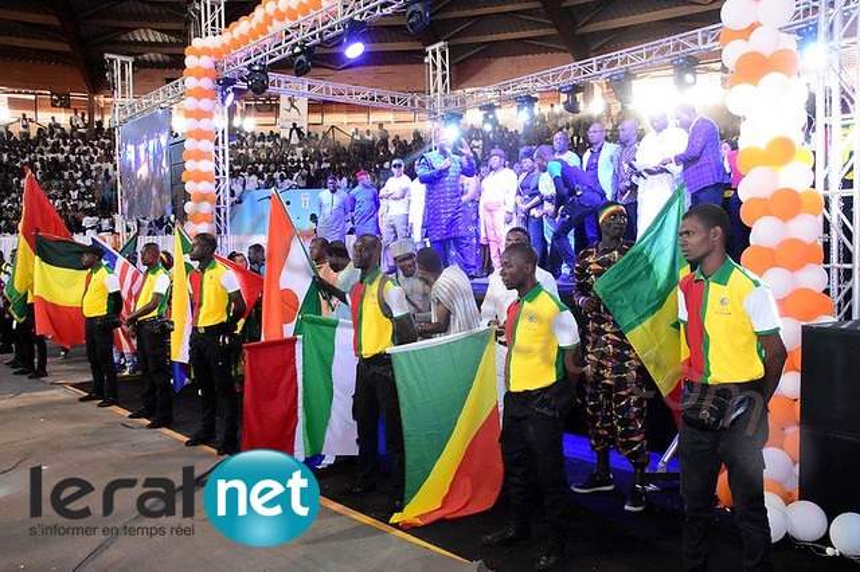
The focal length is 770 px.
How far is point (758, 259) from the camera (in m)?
4.699
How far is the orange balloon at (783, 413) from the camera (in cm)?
450.8
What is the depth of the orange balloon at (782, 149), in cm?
465.6
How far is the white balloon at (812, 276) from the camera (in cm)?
459.8
